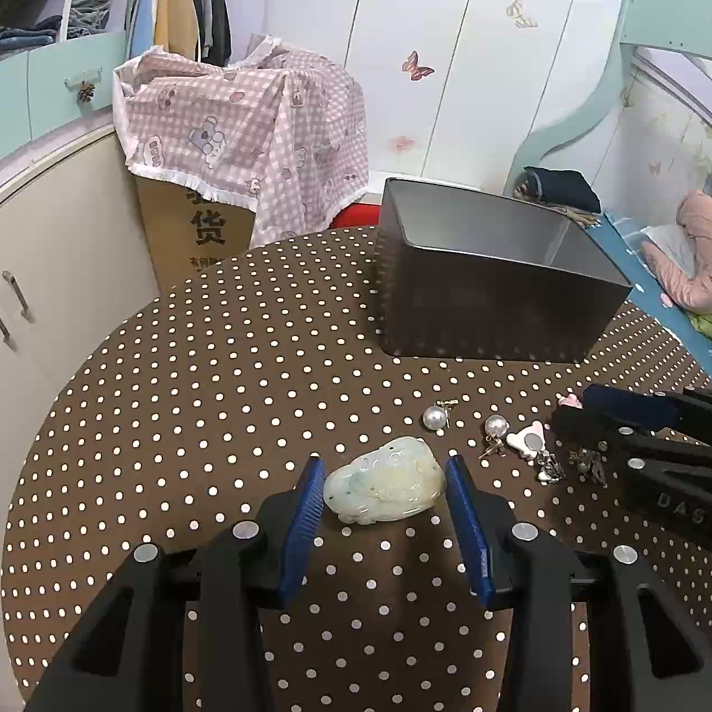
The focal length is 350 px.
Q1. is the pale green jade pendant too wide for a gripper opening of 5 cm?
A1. no

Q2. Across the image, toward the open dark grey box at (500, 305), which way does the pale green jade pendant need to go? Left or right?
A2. right

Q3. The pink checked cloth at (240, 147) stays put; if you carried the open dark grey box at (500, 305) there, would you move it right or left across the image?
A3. left

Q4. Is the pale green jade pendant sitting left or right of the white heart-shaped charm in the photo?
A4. left

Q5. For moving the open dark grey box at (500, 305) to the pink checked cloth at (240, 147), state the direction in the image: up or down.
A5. up

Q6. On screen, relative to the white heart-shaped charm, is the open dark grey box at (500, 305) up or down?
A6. up

